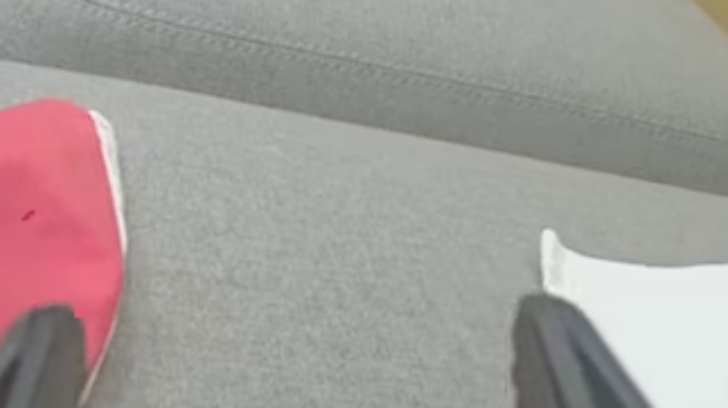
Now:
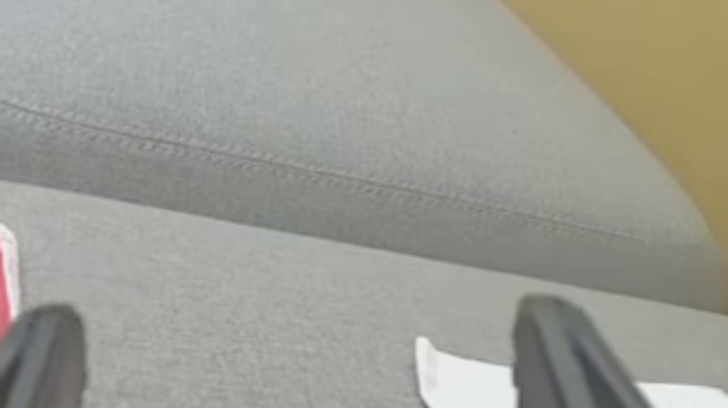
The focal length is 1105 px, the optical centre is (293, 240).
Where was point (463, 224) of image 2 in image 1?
[555, 126]
